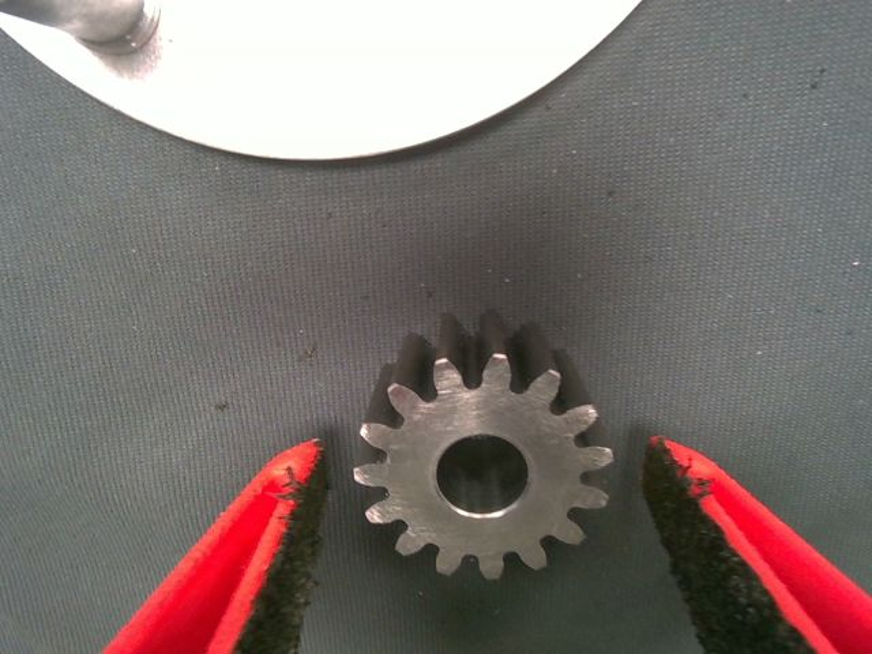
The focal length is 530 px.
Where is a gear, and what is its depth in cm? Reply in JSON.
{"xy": [477, 418], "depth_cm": 8.1}
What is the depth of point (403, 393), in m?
0.081
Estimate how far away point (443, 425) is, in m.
0.082
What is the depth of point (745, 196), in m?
0.090
